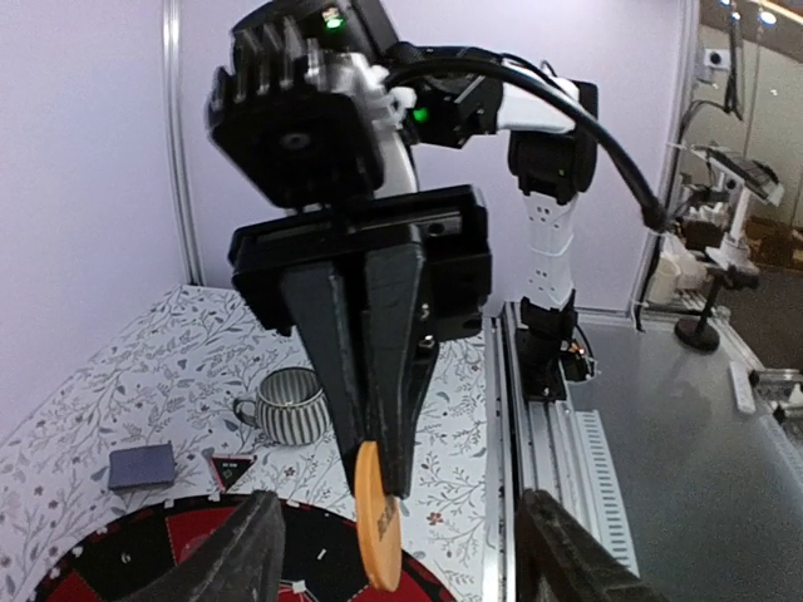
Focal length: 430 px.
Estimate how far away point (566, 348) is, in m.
0.70
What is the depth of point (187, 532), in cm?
38.6
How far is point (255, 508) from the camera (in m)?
0.08
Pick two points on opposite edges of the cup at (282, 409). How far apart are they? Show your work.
Physical size ≈ 9.7 cm
Endpoints: (266, 376), (300, 444)
Size in pixels = √((300 − 266)² + (444 − 376)²) = 76 px
